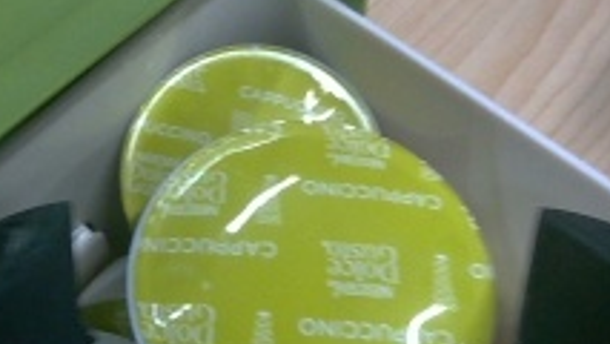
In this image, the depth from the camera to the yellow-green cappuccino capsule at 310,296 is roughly 0.088 m.
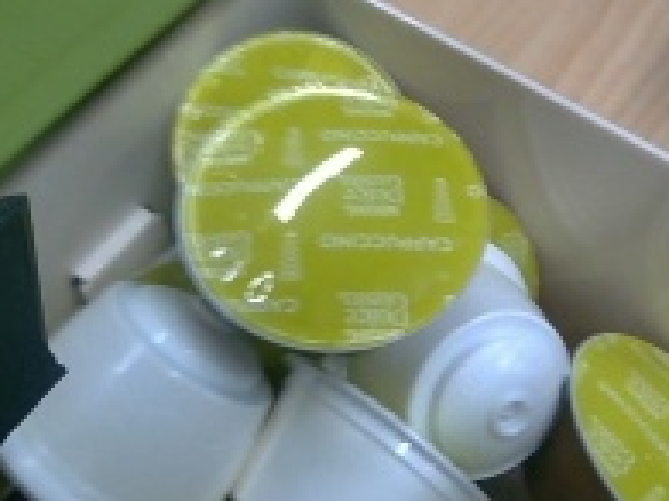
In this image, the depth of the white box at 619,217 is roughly 0.157 m.
